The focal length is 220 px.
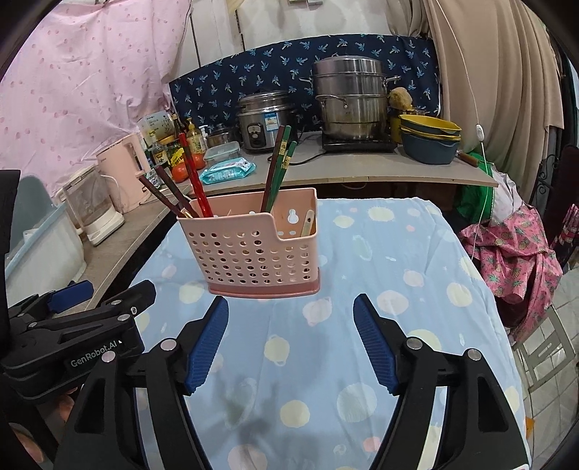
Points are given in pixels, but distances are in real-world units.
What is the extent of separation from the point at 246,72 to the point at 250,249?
1.067 metres

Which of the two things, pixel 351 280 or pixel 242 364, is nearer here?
pixel 242 364

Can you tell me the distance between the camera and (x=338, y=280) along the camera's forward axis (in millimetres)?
346

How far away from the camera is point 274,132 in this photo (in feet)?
2.696

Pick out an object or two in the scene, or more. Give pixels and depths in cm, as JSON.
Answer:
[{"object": "pink perforated utensil basket", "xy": [253, 250], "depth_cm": 28.7}, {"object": "pale spoon handle", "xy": [308, 221], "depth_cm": 31.9}, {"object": "blue spotted tablecloth", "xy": [398, 289], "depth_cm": 31.2}]

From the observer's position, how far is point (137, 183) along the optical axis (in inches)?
24.23

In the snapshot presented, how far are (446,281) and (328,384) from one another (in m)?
0.250

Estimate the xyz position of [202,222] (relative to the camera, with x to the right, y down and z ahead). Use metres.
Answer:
(-0.111, -0.025, 0.266)

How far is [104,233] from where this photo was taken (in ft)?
1.612

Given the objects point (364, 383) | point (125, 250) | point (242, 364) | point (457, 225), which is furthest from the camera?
point (457, 225)

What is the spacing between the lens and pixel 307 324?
291 millimetres

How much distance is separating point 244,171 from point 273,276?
48.8cm

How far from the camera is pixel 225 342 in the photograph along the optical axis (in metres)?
0.282

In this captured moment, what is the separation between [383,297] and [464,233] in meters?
0.661

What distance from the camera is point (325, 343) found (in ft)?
0.867

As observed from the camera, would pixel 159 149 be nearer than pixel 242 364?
No

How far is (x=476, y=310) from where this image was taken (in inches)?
9.69

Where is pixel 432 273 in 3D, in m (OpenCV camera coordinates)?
(0.238, 0.051, 0.323)
